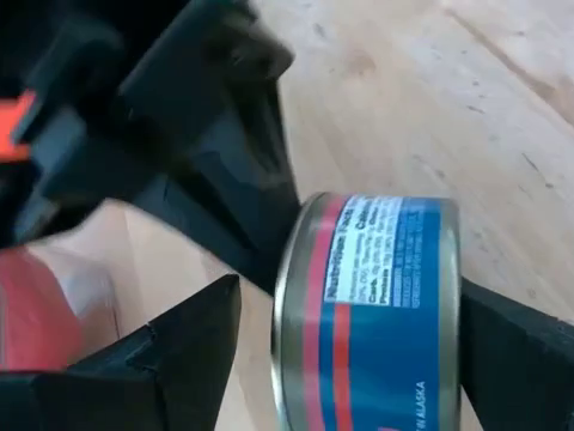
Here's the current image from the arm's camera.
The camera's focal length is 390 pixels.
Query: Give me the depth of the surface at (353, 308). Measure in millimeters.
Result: 88 millimeters.
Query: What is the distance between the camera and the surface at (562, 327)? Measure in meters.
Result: 0.070 meters.
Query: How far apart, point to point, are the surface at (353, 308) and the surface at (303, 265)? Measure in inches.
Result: 0.6 inches.
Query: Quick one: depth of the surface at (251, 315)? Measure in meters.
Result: 0.191 meters.
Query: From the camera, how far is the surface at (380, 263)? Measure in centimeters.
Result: 9.1 centimeters.
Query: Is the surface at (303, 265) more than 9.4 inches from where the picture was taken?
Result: No.
